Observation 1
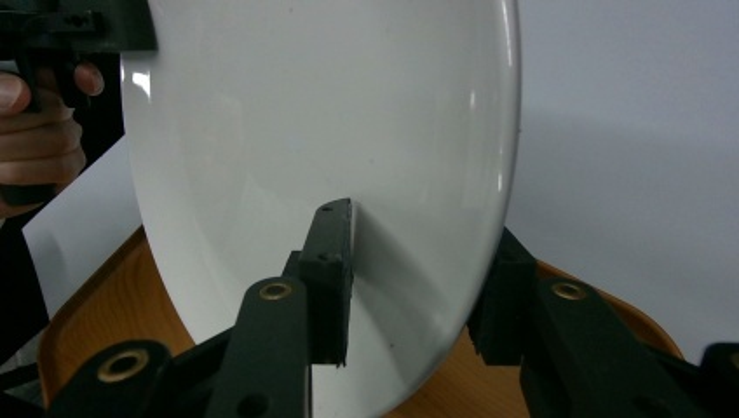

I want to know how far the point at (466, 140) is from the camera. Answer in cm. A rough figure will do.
7 centimeters
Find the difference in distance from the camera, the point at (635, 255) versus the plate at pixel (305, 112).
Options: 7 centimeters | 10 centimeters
7 centimeters
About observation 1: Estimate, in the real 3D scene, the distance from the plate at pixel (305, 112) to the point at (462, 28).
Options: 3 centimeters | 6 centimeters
6 centimeters
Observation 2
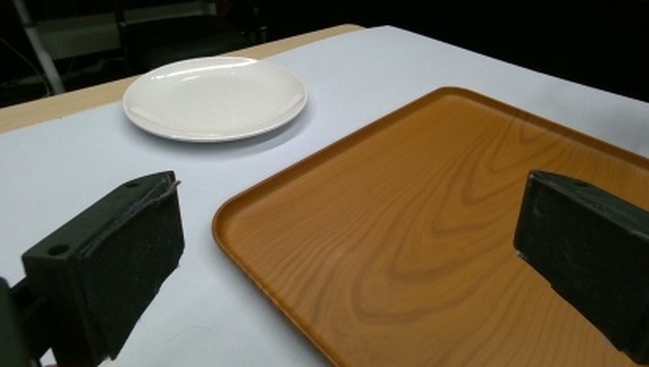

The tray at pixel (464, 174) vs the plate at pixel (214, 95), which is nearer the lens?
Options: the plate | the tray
the tray
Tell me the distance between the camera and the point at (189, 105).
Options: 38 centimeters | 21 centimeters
38 centimeters
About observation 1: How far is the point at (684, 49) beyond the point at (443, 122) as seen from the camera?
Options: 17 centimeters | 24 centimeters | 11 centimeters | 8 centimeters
17 centimeters
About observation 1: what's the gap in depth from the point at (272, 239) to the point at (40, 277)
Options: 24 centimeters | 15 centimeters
24 centimeters
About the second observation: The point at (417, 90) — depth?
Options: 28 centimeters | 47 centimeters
47 centimeters
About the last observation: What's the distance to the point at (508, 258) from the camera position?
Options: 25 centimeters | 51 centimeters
25 centimeters
